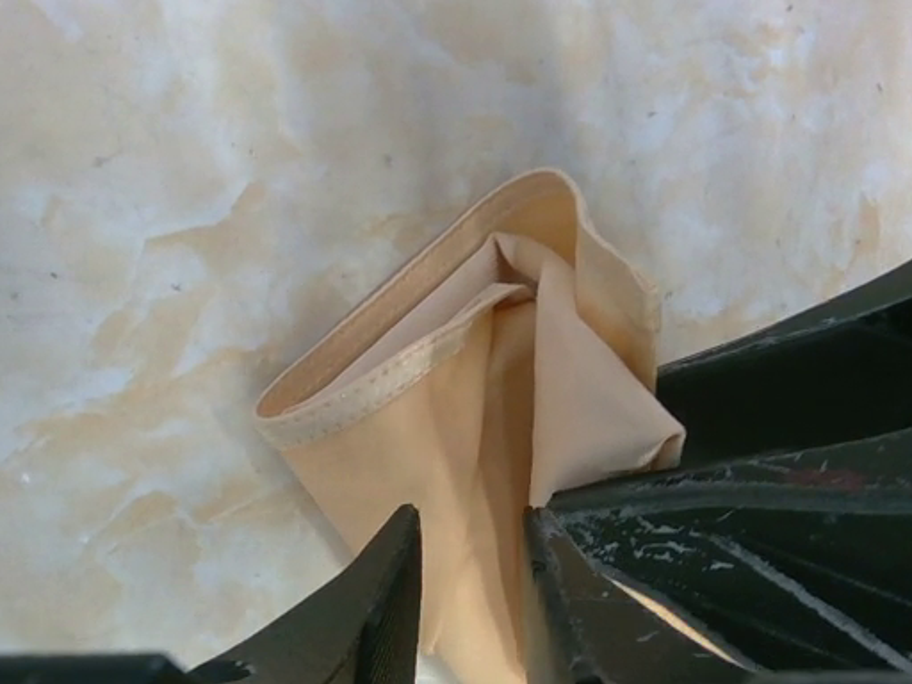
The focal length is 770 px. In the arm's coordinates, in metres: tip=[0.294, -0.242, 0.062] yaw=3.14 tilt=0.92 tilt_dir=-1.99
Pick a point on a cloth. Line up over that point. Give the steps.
Cloth: at (467, 401)
Where the gripper would land: (383, 495)
Offset right in the image ≈ 0.011 m
Offset up in the image ≈ 0.023 m
Image right, in the arm's axes = (cos(yaw), sin(yaw)) = (cos(3.14), sin(3.14)) = (-1.000, 0.002)
Image up, in the arm's axes = (-sin(yaw), cos(yaw)) = (-0.002, -1.000)
Move = offset right × image right + offset up × image up = 0.011 × (-1.000, 0.002) + 0.023 × (-0.002, -1.000) = (-0.011, -0.023) m
Target = tip + move = (0.294, -0.242) + (-0.011, -0.023) = (0.283, -0.265) m
Length of the move = √((-0.011)² + (-0.023)²) = 0.025 m
Lined up to begin with (within 0.02 m)? 0.025 ≥ 0.02, so no
